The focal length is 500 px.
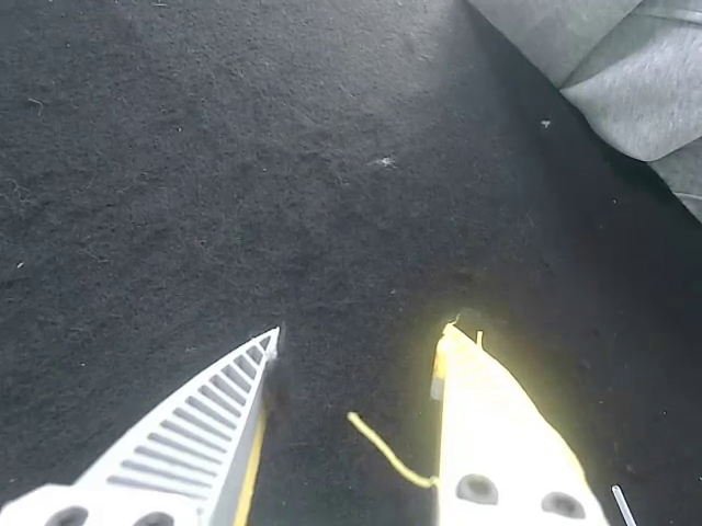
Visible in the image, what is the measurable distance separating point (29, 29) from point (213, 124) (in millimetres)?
101

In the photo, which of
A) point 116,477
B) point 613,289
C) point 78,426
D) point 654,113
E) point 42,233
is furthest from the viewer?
point 654,113

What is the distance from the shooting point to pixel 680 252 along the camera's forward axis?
34.9 cm

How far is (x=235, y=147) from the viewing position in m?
0.26

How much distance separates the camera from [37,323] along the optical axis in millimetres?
182

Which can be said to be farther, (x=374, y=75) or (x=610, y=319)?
(x=374, y=75)

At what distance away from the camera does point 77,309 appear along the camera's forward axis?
190 millimetres

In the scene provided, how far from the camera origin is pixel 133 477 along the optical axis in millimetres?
79

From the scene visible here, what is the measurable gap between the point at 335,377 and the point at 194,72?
0.18m

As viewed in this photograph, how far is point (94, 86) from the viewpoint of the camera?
0.802 ft

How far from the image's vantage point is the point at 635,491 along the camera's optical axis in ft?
0.78

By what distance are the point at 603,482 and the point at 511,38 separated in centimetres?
34.3

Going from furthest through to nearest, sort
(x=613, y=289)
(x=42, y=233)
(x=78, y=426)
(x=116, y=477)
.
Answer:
(x=613, y=289)
(x=42, y=233)
(x=78, y=426)
(x=116, y=477)

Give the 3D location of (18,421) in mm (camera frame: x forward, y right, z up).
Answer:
(165, -107, -55)

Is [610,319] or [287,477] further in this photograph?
[610,319]

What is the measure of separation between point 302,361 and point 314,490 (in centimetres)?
5.0

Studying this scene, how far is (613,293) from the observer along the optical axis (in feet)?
1.00

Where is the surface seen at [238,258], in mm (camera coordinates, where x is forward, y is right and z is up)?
(225, -46, -1)

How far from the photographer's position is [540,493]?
7.6cm

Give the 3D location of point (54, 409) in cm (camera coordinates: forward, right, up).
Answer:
(17.1, -9.8, -5.2)

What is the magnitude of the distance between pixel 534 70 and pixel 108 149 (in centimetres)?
33.0

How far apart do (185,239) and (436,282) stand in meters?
0.13

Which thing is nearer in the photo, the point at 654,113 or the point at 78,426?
the point at 78,426
